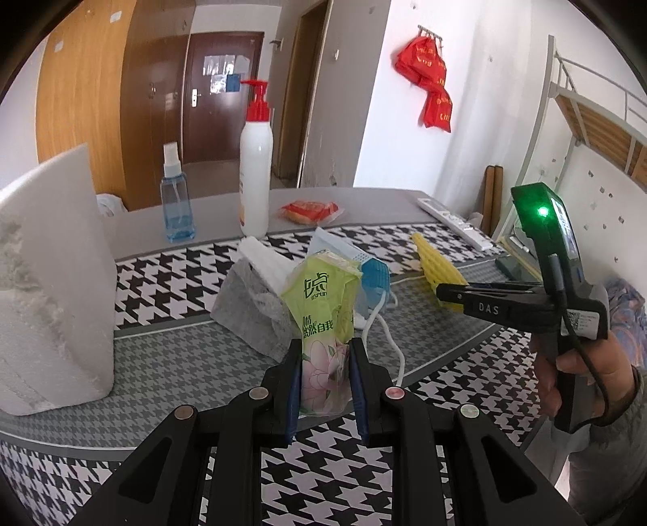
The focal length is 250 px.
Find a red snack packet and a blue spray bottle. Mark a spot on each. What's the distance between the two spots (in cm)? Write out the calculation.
Red snack packet: at (304, 212), depth ≈ 34.9 cm
Blue spray bottle: at (178, 216), depth ≈ 26.8 cm
Difference across the image ≈ 15.7 cm
Depth difference = 34.9 - 26.8 = 8.1 cm
Total distance = sqrt(difference across the image^2 + depth difference^2) = sqrt(15.7^2 + 8.1^2) = 17.7 cm
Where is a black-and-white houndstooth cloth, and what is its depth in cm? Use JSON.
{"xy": [178, 283], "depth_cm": 23.3}
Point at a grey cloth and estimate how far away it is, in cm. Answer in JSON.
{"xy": [246, 307], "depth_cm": 20.0}
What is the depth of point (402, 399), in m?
0.073
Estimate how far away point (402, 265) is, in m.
0.317
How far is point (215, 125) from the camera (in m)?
2.759
